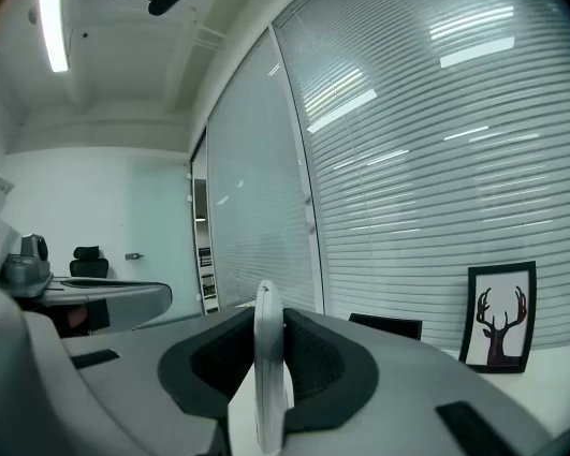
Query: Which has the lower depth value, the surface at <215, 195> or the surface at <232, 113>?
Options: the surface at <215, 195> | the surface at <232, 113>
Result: the surface at <232, 113>
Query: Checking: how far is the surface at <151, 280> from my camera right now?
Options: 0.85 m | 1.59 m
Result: 1.59 m
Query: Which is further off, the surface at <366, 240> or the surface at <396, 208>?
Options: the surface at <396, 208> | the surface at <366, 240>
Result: the surface at <366, 240>
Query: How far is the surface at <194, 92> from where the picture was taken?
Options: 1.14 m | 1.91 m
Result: 1.91 m
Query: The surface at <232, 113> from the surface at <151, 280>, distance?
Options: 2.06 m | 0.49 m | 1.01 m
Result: 2.06 m
